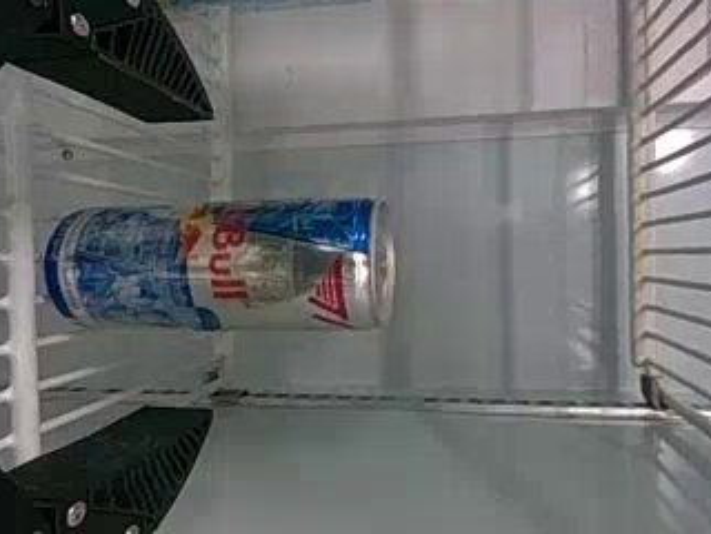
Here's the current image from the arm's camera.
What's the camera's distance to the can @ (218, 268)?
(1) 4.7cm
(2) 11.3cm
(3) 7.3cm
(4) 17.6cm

(4) 17.6cm

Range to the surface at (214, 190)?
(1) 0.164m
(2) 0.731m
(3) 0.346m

(3) 0.346m

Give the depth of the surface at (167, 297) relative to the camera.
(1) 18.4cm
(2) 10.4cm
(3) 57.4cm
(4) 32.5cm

(1) 18.4cm

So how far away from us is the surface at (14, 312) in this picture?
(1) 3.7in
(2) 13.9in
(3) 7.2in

(3) 7.2in

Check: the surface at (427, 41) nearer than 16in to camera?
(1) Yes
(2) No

(1) Yes

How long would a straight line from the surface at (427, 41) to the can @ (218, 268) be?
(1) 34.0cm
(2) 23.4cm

(2) 23.4cm

